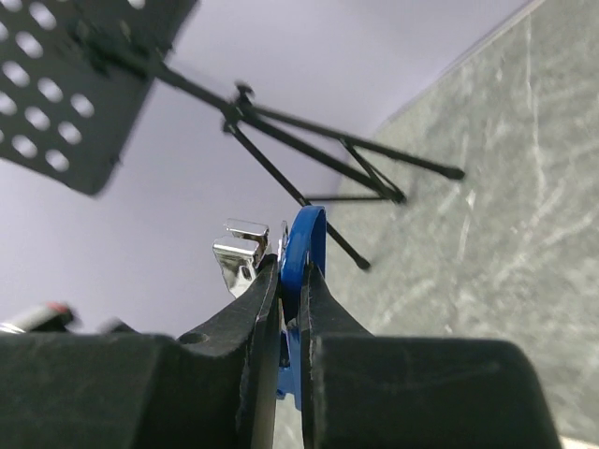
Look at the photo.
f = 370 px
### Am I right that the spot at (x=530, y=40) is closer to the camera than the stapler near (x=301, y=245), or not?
nope

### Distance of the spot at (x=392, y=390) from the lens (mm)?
31 mm

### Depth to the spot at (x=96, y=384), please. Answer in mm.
31 mm

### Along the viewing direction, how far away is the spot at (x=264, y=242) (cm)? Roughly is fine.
14 cm

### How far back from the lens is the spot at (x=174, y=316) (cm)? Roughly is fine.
81 cm

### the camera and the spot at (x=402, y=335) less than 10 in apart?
nope

